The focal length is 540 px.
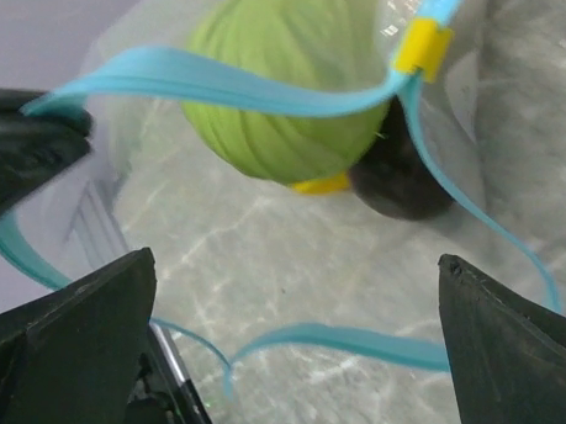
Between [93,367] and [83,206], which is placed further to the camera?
[83,206]

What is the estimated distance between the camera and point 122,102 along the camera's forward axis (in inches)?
22.58

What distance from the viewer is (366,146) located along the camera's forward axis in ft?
0.743

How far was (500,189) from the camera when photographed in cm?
26.9

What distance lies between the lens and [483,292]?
0.108 meters

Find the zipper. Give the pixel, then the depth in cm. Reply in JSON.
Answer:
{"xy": [238, 88], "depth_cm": 12.8}

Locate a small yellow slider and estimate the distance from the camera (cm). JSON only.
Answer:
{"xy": [421, 47], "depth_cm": 13.0}

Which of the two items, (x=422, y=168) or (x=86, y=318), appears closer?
(x=86, y=318)

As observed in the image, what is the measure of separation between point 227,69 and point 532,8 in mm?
201

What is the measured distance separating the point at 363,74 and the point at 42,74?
0.423 meters

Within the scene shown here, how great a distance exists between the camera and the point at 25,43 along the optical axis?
1.615ft

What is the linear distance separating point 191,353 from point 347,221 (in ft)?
0.687

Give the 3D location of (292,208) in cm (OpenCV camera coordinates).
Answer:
(0.8, -0.2, 38.4)

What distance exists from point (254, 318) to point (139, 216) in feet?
0.665

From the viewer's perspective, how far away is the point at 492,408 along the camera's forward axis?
0.100 m

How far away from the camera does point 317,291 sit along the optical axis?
0.363 metres

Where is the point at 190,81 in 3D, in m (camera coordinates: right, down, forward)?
(-0.021, -0.030, 0.125)

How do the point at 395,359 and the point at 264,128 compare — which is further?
the point at 395,359

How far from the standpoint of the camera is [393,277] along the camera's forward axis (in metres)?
0.316
